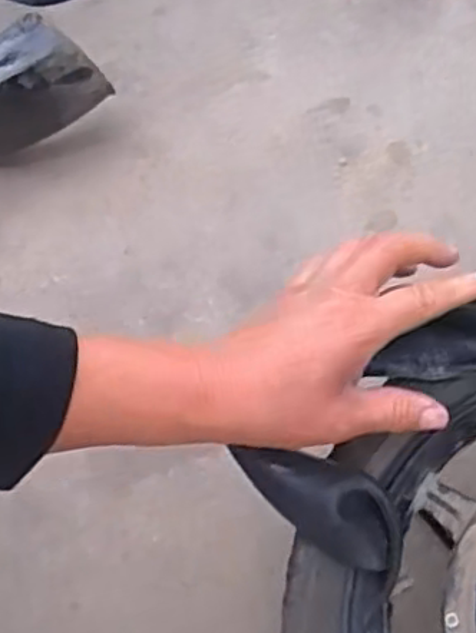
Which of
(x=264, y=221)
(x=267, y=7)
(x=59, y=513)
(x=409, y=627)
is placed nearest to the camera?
(x=409, y=627)

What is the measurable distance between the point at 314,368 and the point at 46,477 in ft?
1.02

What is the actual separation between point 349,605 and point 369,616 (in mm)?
14

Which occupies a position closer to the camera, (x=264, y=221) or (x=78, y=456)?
(x=78, y=456)

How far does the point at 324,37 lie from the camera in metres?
0.83

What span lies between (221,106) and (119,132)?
0.333ft

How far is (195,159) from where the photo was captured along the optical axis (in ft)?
2.48

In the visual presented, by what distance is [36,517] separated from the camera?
0.61 metres

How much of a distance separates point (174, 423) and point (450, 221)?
39.1cm

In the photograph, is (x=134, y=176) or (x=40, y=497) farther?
(x=134, y=176)

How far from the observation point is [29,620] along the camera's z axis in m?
0.57

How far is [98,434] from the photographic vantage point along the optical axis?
0.38 metres

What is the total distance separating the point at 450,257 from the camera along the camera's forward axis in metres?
0.42

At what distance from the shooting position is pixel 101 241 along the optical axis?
717 millimetres

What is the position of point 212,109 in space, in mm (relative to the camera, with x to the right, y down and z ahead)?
(-25, -204, 791)

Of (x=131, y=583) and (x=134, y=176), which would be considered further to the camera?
(x=134, y=176)

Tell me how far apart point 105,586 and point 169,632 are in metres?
0.06

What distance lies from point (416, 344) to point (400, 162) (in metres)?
0.34

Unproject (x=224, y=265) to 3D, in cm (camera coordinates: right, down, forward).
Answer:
(-1.1, -4.4, 69.4)

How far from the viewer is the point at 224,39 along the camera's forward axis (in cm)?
84.4

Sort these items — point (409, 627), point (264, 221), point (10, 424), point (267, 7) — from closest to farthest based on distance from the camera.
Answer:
point (10, 424)
point (409, 627)
point (264, 221)
point (267, 7)

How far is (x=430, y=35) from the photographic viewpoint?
2.677 ft

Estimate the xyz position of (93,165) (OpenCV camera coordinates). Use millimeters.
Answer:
(-133, -142, 765)
